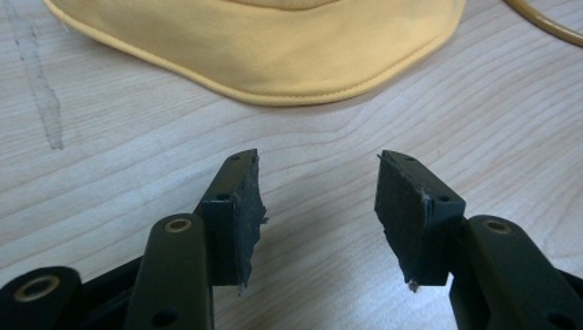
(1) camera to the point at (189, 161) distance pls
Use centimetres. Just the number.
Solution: 13.3
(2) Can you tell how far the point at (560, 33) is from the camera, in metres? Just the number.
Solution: 0.173
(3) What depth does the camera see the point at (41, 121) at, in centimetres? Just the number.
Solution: 13.3
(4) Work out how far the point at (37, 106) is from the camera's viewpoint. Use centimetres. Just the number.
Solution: 13.5
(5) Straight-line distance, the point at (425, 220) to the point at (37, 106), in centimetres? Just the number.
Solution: 16.6
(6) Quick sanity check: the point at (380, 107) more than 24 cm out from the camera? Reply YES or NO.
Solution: NO
